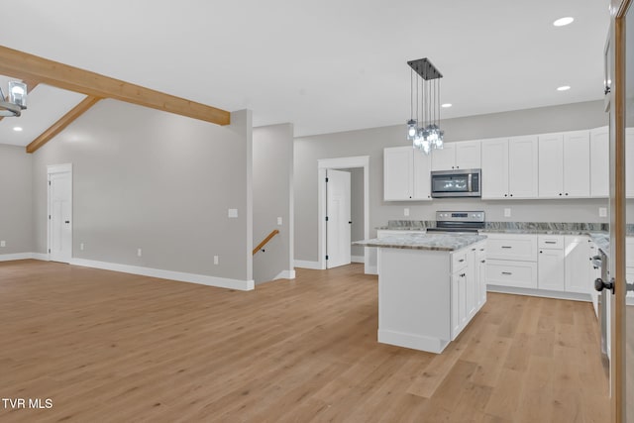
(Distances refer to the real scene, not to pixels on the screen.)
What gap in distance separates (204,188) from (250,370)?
392 centimetres

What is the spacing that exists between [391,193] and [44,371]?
5229 millimetres

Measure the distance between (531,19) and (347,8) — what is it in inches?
59.3

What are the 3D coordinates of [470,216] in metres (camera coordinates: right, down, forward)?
(2.45, 0.08, 6.02)

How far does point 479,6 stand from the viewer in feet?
9.30

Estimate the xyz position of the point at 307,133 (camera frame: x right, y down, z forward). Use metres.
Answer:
(-0.19, -1.58, 7.59)

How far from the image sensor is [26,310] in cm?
455

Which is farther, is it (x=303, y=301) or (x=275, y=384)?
(x=303, y=301)

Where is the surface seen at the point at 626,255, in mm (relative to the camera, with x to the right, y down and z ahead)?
(1045, 147, 1269)

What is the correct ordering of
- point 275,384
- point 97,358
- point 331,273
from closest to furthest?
1. point 275,384
2. point 97,358
3. point 331,273

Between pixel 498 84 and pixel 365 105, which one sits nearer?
pixel 498 84

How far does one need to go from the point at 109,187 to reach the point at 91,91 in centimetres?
387

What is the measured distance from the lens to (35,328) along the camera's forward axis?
12.7 feet

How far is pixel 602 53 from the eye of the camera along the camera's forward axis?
146 inches

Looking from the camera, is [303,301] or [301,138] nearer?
[303,301]

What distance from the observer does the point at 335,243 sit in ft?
25.5

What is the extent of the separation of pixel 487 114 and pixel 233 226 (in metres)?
4.37

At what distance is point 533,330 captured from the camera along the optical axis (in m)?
3.72

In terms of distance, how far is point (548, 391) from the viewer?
247 centimetres

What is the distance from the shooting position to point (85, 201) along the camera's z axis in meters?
8.09

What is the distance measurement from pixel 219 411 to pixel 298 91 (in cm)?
385

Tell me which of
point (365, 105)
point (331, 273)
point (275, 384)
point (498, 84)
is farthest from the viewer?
point (331, 273)

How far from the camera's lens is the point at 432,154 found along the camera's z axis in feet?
20.1
